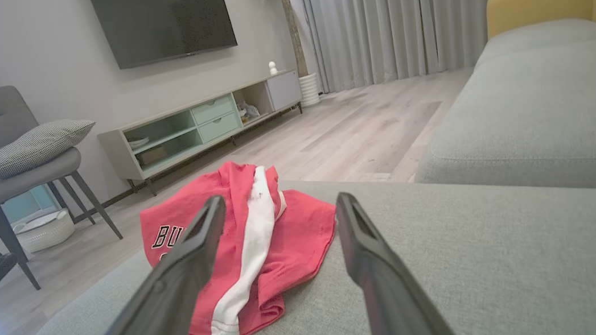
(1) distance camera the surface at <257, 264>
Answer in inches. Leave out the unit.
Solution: 10.7
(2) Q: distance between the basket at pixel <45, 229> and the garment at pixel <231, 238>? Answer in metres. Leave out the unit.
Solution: 1.804
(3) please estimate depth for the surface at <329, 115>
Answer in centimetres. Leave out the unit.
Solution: 269.1
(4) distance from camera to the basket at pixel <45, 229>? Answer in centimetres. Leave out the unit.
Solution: 145.4
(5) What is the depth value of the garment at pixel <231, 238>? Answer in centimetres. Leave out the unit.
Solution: 30.5
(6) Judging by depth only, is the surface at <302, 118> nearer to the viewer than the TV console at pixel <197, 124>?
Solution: no
